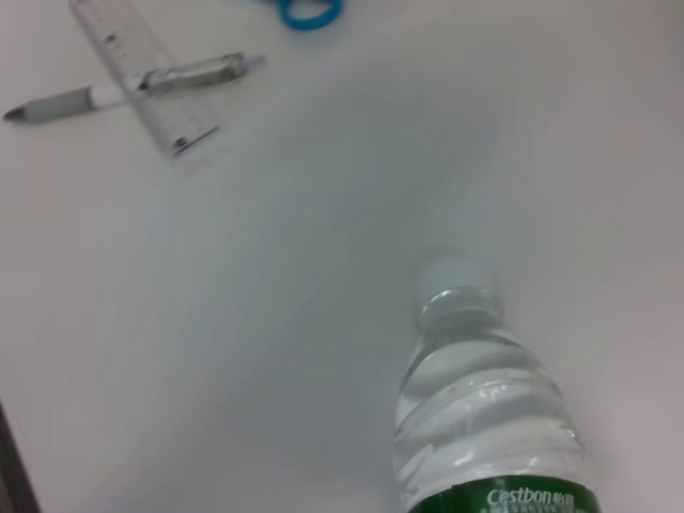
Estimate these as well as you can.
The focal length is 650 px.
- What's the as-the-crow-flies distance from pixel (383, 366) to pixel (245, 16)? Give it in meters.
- Roughly 0.209 m
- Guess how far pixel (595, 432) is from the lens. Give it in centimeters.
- Roughly 23.9 cm
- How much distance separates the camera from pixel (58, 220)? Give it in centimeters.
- Roughly 32.9 cm
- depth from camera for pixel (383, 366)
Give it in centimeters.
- Roughly 26.5 cm
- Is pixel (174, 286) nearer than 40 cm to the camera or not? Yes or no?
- Yes
